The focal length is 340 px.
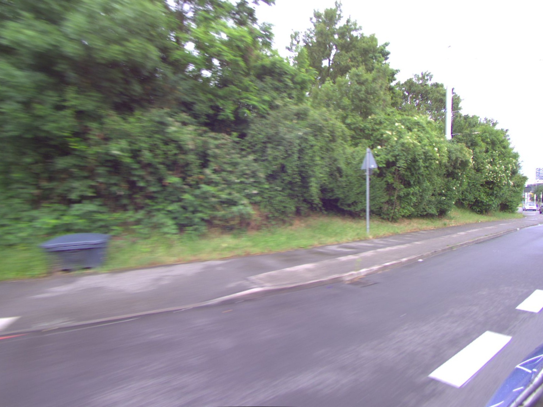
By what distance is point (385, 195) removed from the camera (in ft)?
53.6

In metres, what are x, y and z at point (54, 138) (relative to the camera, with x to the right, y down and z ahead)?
(-5.27, -1.51, 7.92)

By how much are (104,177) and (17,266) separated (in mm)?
2841

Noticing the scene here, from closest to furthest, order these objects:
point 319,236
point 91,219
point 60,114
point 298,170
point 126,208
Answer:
point 60,114, point 91,219, point 126,208, point 319,236, point 298,170

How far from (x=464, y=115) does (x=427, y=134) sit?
40.0ft

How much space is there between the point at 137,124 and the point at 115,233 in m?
2.67

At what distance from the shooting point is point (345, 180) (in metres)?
13.5

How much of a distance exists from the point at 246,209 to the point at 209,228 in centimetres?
141

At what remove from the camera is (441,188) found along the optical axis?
1987cm

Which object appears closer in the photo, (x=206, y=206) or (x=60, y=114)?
(x=60, y=114)

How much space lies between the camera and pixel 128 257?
712cm

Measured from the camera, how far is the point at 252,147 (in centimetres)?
1139

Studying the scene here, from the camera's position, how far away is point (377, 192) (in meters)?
14.7

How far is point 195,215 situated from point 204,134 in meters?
3.12

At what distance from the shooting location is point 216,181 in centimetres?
997

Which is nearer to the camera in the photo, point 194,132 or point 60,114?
point 60,114

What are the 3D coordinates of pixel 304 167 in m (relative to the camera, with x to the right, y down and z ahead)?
(1.05, -1.13, 10.87)

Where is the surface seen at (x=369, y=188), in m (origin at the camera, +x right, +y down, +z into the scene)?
(4.13, -0.64, 14.45)

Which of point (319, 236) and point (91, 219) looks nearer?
point (91, 219)

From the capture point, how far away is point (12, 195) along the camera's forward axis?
8.70 m

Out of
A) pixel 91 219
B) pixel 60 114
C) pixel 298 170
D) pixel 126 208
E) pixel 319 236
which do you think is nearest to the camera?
pixel 60 114

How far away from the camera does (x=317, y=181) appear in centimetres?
1217

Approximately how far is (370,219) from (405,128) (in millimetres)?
4188
